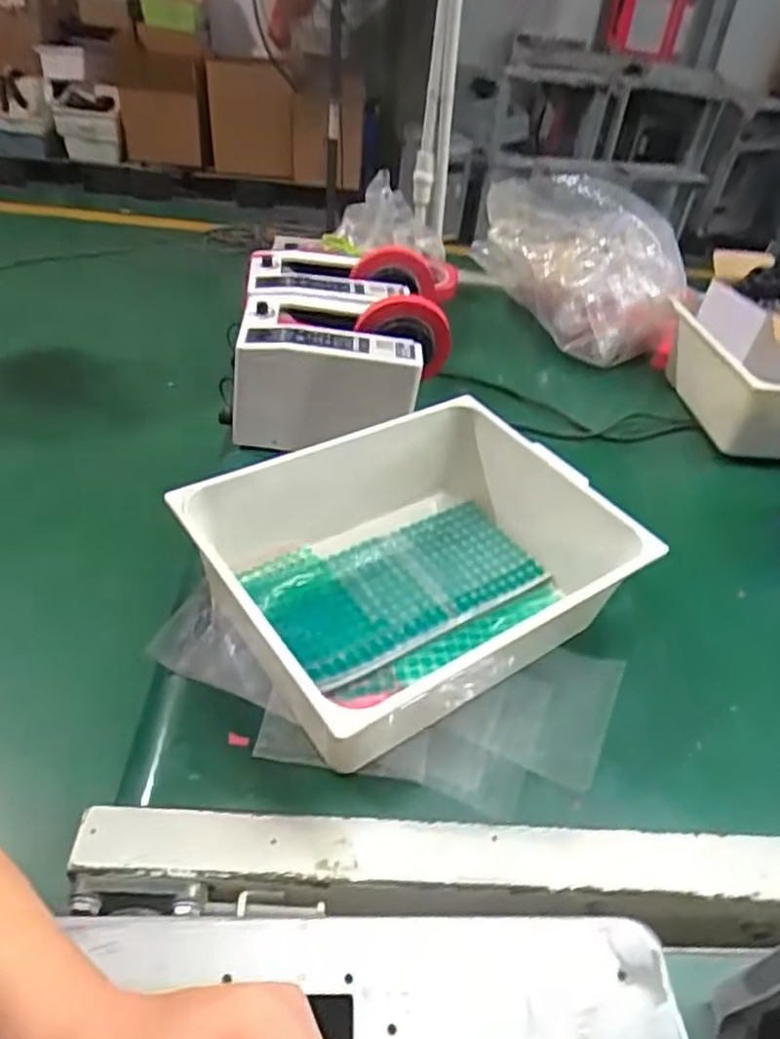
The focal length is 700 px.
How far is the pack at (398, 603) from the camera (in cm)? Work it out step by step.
Edges: (287, 649), (503, 531)
Physical size: about 24.7 cm
Size in the image = sqrt((503 - 287)^2 + (649 - 531)^2) = 246 px
Depth = focal length * physical size / size in the image = 700 * 24.7 / 246 = 70.3 cm
